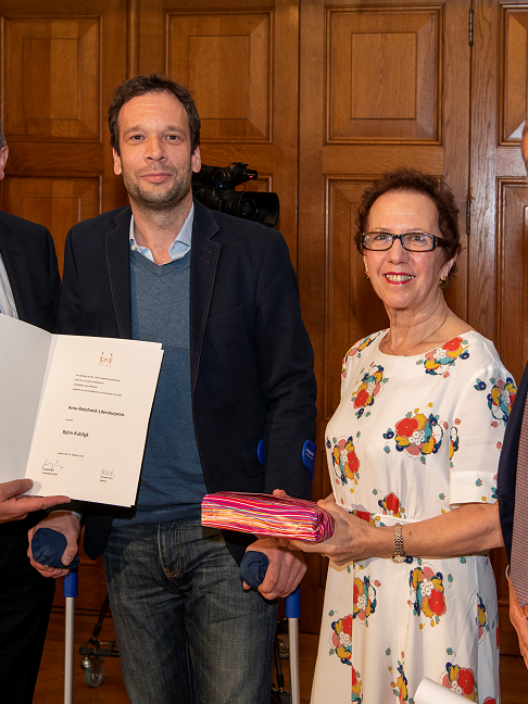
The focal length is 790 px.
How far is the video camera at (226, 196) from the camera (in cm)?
290.0
